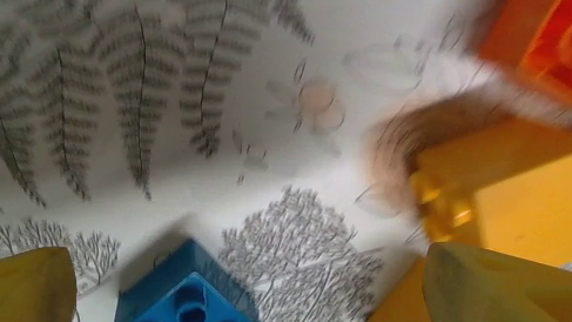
### The yellow-orange lego near [519, 188] should sit in the middle of the final image. Adding canvas is not allowed, only trimming: which side, left or right?
A) left B) right
A

### From the camera's view, does the red-orange lego near [550, 38] add to the count of things on the gripper's right side?
A) yes B) no
A

